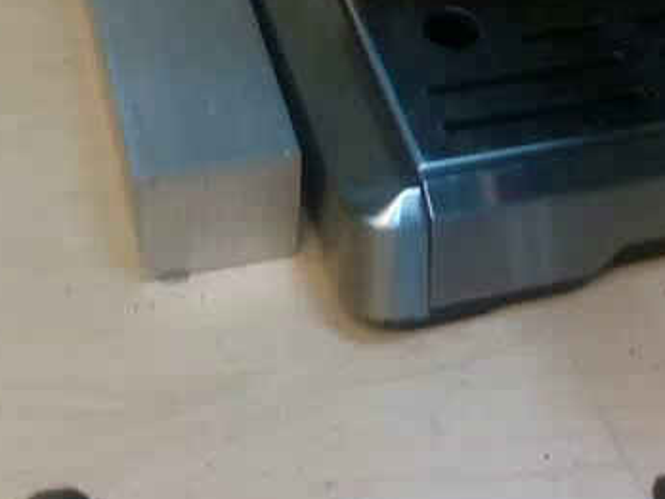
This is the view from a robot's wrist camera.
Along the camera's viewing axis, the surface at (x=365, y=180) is 13 in out.
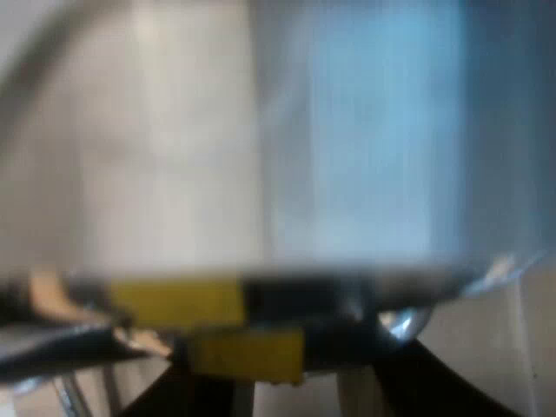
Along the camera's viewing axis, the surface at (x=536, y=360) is 7 in out.
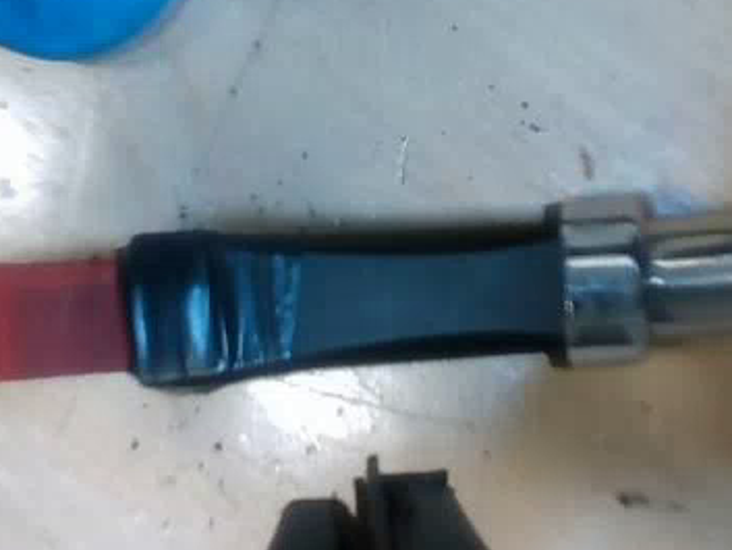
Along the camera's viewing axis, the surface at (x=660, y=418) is 8 in out.
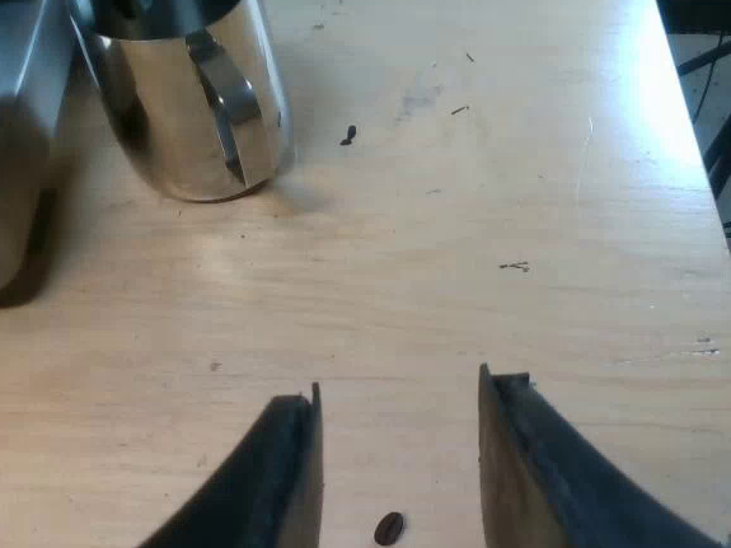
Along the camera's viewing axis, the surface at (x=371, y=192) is 14 in out.
